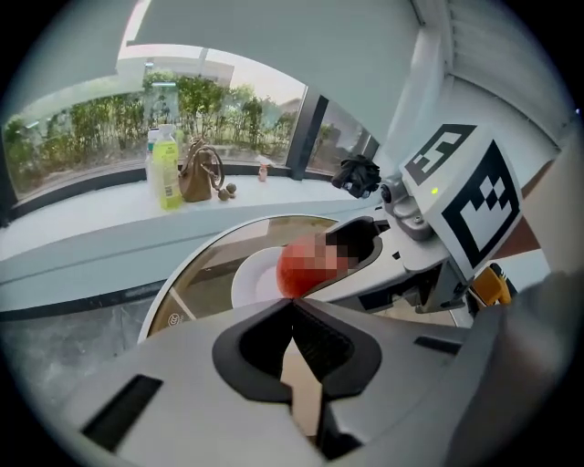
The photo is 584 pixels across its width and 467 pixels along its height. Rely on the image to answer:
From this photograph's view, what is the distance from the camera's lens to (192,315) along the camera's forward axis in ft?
0.409

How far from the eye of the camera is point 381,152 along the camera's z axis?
1240mm

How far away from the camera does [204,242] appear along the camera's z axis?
454 mm

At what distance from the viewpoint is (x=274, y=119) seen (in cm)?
68.8

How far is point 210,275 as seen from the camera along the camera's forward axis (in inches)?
6.74

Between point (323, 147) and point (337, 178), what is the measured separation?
0.940 feet

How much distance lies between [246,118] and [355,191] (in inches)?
37.19

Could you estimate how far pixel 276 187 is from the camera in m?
0.693

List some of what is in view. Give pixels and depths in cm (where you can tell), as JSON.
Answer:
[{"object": "plate", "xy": [248, 285], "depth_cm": 17.1}, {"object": "apple", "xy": [301, 270]}]

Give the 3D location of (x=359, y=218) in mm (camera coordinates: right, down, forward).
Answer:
(81, -17, 156)

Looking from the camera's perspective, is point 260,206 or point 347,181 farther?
point 347,181

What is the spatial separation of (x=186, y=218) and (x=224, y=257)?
11.21 inches

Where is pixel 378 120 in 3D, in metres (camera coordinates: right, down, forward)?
(0.757, -0.991, 0.902)

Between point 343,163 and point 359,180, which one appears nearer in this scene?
point 359,180

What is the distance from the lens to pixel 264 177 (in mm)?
702

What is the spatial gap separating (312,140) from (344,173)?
0.499 metres

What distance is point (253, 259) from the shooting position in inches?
8.07

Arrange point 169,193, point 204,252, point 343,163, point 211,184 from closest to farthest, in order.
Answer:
point 204,252
point 169,193
point 211,184
point 343,163
